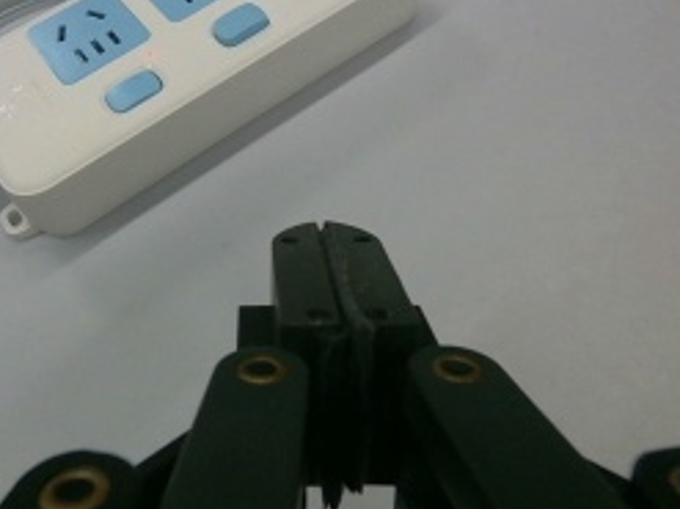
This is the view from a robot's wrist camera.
<question>Looking at this photo, is the point at (249, 370) farther from the camera than the point at (673, 50)?</question>
<answer>nope</answer>
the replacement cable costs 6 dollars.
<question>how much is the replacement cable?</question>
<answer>6 dollars</answer>
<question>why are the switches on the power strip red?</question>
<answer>they're blue, not red</answer>
<question>Give an estimate of the distance between the point at (576, 166) and the strip at (185, 53). Answer in m.</question>
<answer>0.135</answer>
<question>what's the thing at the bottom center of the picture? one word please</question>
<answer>gripper</answer>
<question>the point at (444, 474) further from lens than the point at (125, 204)</question>
<answer>nope</answer>
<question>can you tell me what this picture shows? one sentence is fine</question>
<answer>a black robot gripper with its jaws closed points over a plain pale surface, with a white and blue power strip at the top left.</answer>
<question>Can you tell me whether the point at (312, 64) or the point at (56, 364) is closer to the camera?</question>
<answer>point at (56, 364)</answer>
